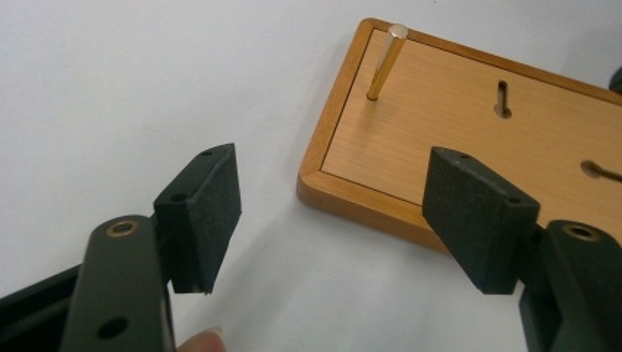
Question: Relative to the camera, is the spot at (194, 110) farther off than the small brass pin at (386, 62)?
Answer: Yes

